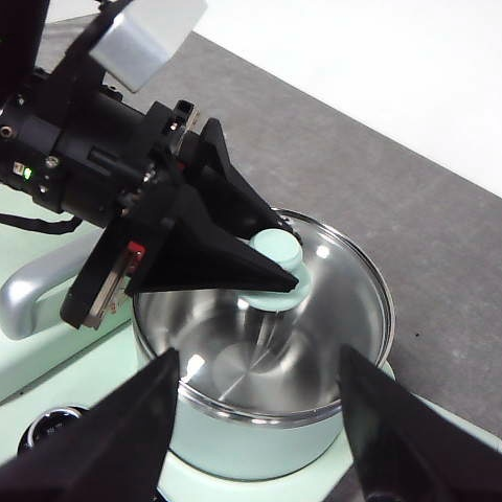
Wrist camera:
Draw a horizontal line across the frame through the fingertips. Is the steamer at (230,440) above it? No.
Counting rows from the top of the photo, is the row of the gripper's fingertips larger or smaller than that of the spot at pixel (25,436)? Smaller.
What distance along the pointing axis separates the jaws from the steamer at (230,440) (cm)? ~10 cm.
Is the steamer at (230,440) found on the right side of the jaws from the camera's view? No.
